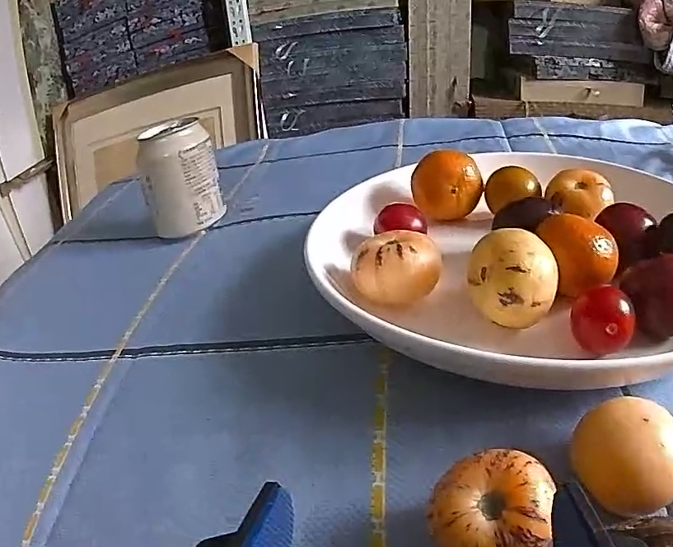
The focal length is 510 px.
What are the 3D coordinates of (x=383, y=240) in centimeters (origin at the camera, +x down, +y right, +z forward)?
(-1.7, 2.3, 25.4)

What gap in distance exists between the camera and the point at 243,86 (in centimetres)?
123.6

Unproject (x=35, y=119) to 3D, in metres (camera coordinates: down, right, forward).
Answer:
(-0.501, -0.930, 1.305)

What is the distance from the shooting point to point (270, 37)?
1260 mm

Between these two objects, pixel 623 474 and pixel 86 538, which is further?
pixel 86 538

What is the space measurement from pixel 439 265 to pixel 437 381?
5.9 cm

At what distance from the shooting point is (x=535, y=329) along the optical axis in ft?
0.730

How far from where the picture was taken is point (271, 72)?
1304 millimetres

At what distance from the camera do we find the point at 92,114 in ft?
4.291

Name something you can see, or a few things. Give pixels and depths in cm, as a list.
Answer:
- white bowl (331, 287): 22.6 cm
- drink can (180, 178): 38.2 cm
- streaked yellow fruit (492, 510): 12.9 cm
- pale round fruit (632, 456): 13.2 cm

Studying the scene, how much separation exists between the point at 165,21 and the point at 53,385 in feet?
4.451

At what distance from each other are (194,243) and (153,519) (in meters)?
0.250

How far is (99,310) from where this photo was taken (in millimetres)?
327

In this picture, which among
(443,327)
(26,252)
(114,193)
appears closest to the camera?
(443,327)

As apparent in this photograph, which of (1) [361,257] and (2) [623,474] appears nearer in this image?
(2) [623,474]

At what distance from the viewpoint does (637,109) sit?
1.158 m

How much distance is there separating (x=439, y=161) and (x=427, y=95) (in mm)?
1075

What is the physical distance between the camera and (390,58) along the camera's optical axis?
125.6 centimetres
